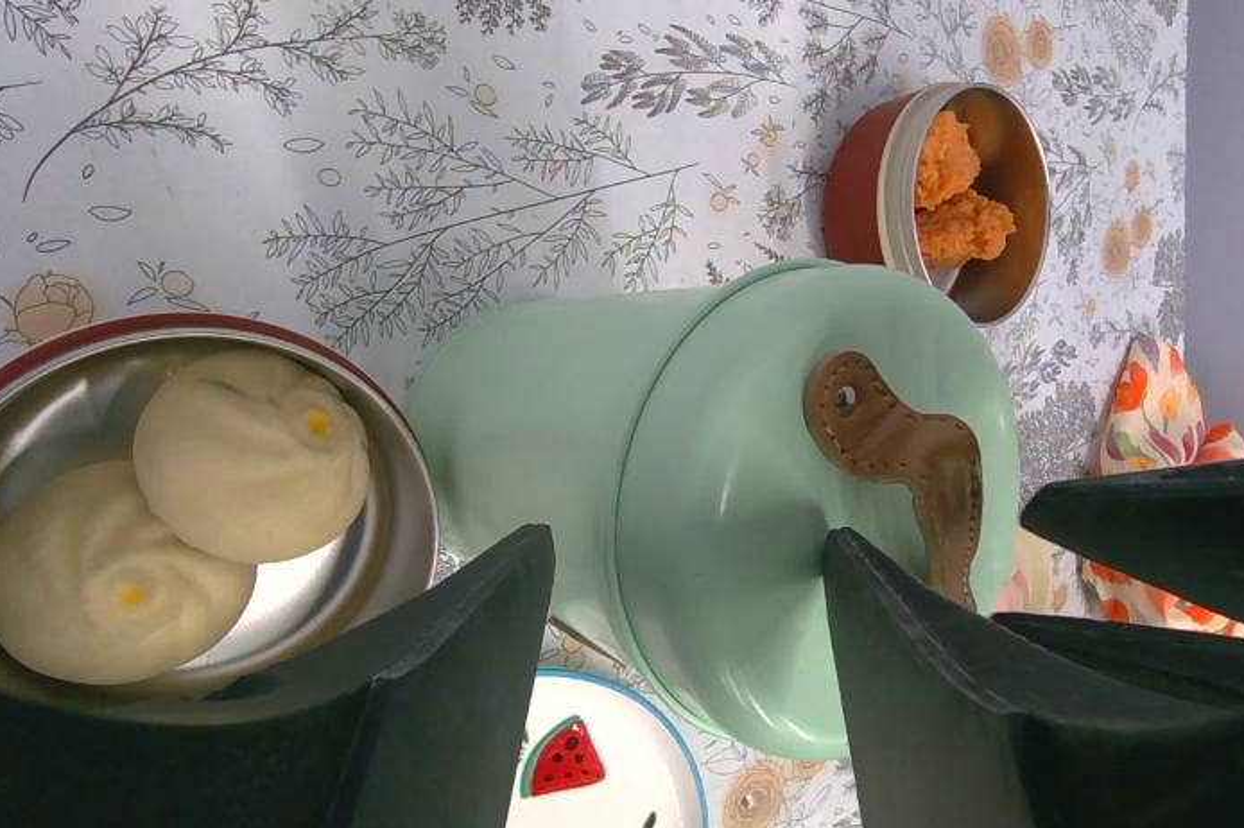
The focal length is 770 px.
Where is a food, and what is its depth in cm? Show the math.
Pixel: (106, 599)
Opposite edges: (14, 511), (188, 659)
Size in the image = sqrt((188 - 14)^2 + (659 - 511)^2) = 228 px
Real size ≈ 5.4 cm
Distance from the camera = focal length * real size / size in the image = 770 * 5.4 / 228 = 18.2 cm
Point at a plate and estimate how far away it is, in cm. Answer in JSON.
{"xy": [608, 796], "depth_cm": 32.3}
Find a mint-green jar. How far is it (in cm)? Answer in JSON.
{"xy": [608, 422], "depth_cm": 15.4}
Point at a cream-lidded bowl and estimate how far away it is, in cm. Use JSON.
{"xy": [872, 174], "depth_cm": 33.5}
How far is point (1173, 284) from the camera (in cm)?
60.2
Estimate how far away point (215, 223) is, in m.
0.23
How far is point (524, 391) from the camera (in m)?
0.20
